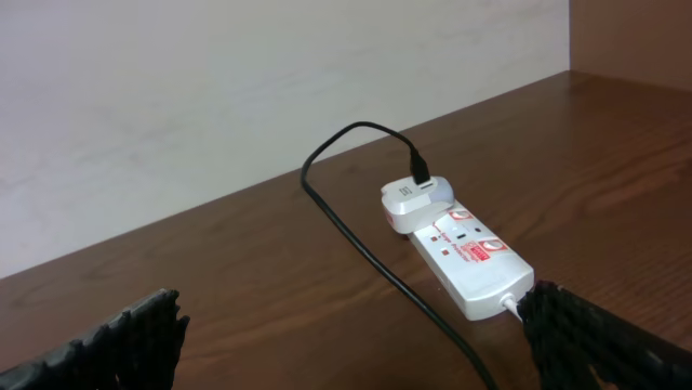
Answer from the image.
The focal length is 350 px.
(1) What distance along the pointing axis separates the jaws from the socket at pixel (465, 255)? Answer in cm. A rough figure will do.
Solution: 18 centimeters
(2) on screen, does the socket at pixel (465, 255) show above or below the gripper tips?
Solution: above
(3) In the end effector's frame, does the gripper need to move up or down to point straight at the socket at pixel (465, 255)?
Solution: down
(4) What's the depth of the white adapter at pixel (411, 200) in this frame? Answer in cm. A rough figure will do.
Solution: 34 centimeters
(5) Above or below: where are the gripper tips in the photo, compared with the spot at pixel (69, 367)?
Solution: above
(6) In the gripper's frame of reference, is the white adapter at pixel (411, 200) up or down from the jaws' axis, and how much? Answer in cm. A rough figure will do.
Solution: down: 8 centimeters
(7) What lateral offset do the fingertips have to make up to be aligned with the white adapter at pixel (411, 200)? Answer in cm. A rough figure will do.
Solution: right: 7 centimeters
